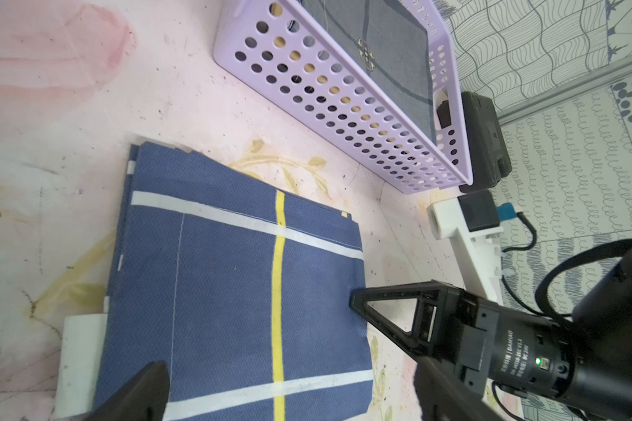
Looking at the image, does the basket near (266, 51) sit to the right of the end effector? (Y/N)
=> N.
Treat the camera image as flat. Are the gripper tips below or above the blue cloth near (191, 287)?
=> Below.
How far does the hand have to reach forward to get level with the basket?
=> 17 cm.
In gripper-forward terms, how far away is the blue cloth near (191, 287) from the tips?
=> 7 cm.
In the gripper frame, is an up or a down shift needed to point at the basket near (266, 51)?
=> Up.
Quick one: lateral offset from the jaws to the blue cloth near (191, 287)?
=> 6 cm left.
